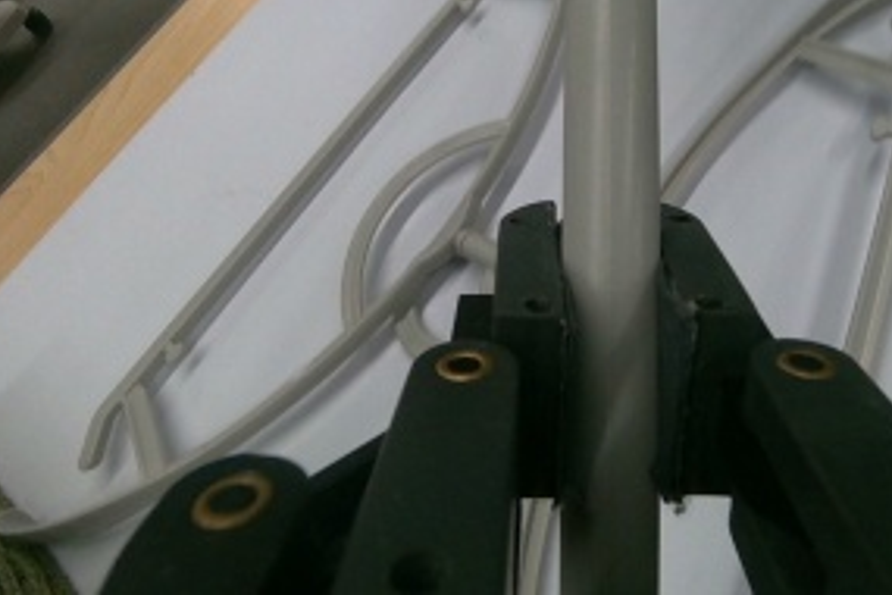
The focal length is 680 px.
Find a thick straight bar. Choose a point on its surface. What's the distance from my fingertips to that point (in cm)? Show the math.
Where the fingertips would meet: pixel (585, 257), depth ≈ 11.2 cm
Thick straight bar: pixel (611, 145), depth ≈ 9.0 cm
Forward = object depth - fingertip depth = 9.0 - 11.2 = -2.2 cm
Right of the fingertips ≈ 0.1 cm
Down from the fingertips ≈ -1.6 cm
Straight-line distance = sqrt(forward^2 + right^2 + down^2) = sqrt((-2.2)^2 + 0.1^2 + (-1.6)^2) = 2.7 cm
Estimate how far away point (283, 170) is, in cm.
35.8
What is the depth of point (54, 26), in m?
1.56
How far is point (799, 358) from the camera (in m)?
0.07
